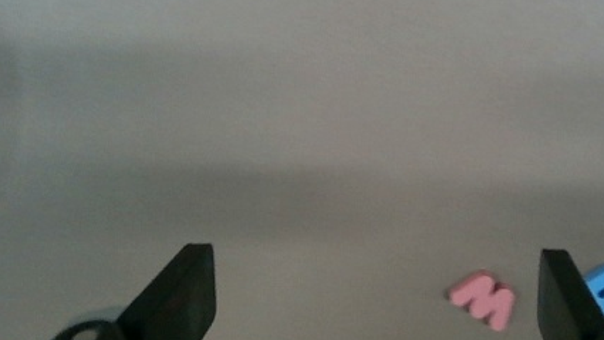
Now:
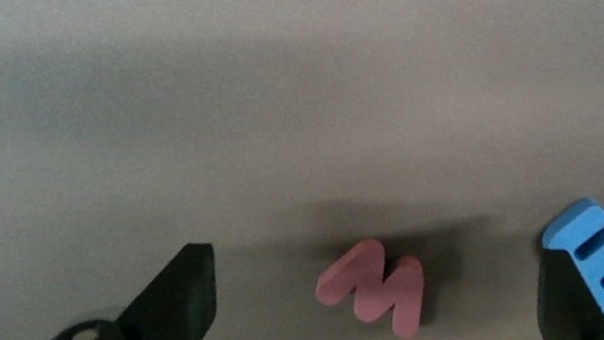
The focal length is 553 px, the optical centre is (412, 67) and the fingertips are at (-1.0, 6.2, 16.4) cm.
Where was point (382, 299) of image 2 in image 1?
[488, 306]
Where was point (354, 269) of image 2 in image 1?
[474, 287]
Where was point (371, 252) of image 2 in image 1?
[487, 278]
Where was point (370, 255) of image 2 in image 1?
[486, 280]
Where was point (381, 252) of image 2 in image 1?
[492, 279]
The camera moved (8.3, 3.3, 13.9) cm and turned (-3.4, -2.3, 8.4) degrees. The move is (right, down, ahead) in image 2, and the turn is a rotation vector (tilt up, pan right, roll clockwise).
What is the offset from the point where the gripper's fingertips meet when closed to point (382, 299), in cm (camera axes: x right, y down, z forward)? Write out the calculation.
Same point in image 1: (488, 306)
Lens distortion: small
Corrected for the turn = (488, 306) rotated by (3.4, 2.3, -8.4) degrees = (540, 255)
Shift in x = 540 - 382 = 158 px
Pixels from centre = 540 - 412 = 128 px
Depth = (focal length * move right - pixels from centre * move ahead) / shift = (553 * 8.3 - 128 * 13.9) / 158 = (4589.9 - 1779.2) / 158 = 2810.7 / 158 = 17.8 cm
Right of the camera = (x - centre x) * depth / focal length = (382 - 412) * 17.8 / 553 = -1.0 cm
Down from the camera = (y - centre y) * depth / focal length = (299 - 67) * 17.8 / 553 = 7.5 cm
Offset = (right, down, depth) - fingertips = (-1.0, 7.5, 17.8) - (-1.0, 6.2, 16.4) = (0.0, 1.3, 1.4) cm
Between the fingers? maybe
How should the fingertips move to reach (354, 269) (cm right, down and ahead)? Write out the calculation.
Same point in image 1: (474, 287)
Lens distortion: small
Corrected for the turn = (474, 287) rotated by (3.4, 2.3, -8.4) degrees = (524, 238)
Shift in x = 524 - 354 = 170 px
Pixels from centre = 524 - 412 = 112 px
Depth = (focal length * move right - pixels from centre * move ahead) / shift = (553 * 8.3 - 112 * 13.9) / 170 = (4589.9 - 1556.8) / 170 = 3033.1 / 170 = 17.8 cm
Right of the camera = (x - centre x) * depth / focal length = (354 - 412) * 17.8 / 553 = -1.9 cm
Down from the camera = (y - centre y) * depth / focal length = (269 - 67) * 17.8 / 553 = 6.5 cm
Offset = (right, down, depth) - fingertips = (-1.9, 6.5, 17.8) - (-1.0, 6.2, 16.4) = (-0.9, 0.3, 1.4) cm
Between the fingers? maybe
